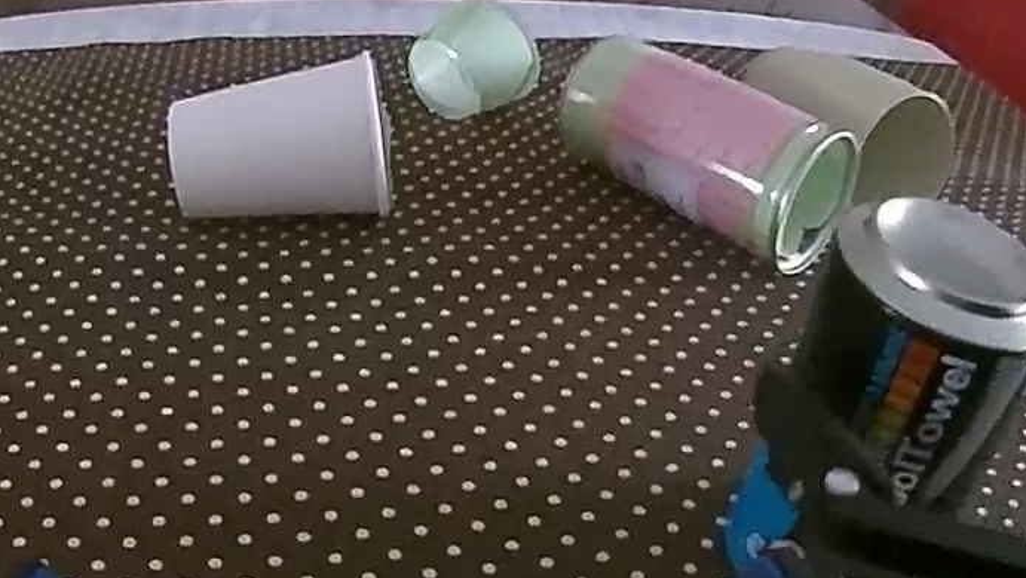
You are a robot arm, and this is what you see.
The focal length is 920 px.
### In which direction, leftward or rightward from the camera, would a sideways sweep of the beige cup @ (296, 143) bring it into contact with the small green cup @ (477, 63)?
Rightward.

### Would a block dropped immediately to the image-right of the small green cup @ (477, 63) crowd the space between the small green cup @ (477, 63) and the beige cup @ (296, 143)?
No.

